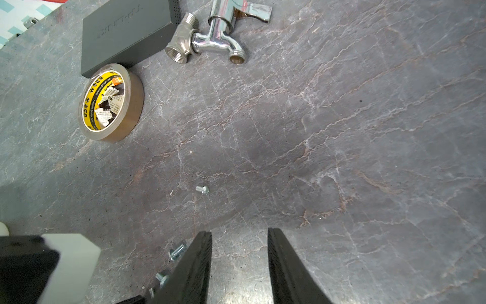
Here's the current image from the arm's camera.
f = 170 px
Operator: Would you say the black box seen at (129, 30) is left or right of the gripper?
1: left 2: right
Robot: 1
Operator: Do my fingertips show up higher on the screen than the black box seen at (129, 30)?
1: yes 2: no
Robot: 2
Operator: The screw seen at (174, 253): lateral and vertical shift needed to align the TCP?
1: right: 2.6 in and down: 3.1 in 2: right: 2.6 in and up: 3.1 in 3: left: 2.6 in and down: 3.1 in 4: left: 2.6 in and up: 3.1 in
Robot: 3
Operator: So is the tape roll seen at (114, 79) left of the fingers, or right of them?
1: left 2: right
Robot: 1
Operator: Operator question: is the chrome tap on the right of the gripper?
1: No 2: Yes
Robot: 1
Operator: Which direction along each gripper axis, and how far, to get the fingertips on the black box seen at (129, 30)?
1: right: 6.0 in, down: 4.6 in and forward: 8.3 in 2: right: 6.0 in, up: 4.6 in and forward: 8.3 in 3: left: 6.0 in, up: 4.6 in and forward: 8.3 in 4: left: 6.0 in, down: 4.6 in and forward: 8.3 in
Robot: 3
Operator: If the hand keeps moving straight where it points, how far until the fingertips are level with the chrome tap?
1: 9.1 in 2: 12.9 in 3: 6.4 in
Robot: 3
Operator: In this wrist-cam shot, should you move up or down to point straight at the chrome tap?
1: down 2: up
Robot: 2
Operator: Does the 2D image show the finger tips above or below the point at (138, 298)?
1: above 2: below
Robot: 1
